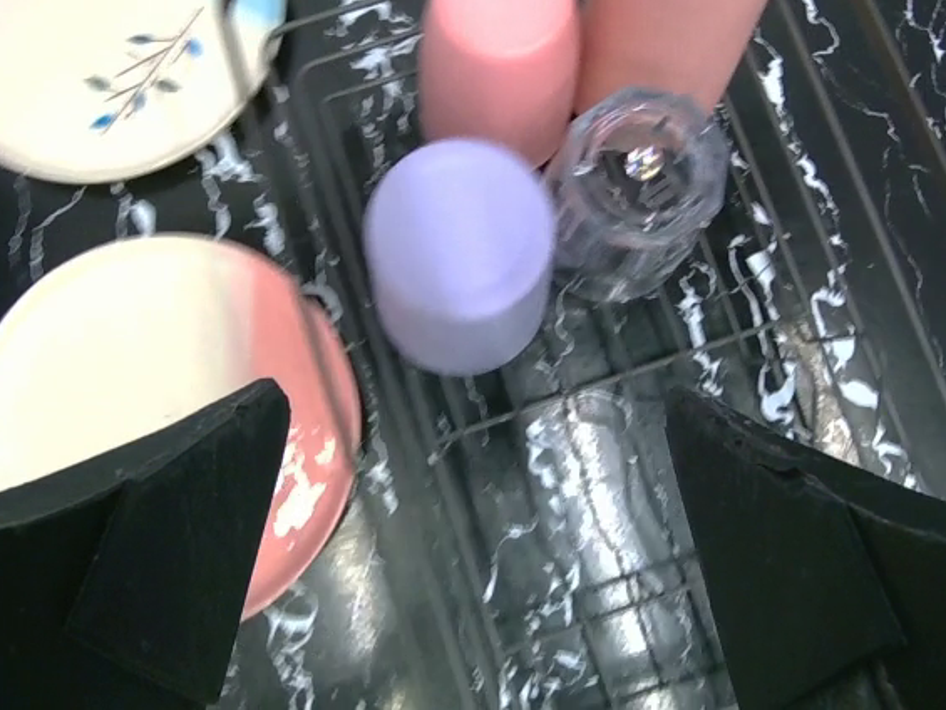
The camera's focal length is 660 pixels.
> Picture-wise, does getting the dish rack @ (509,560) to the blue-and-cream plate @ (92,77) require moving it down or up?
up
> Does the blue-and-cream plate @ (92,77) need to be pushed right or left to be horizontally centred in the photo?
right
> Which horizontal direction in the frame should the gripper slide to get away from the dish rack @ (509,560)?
left
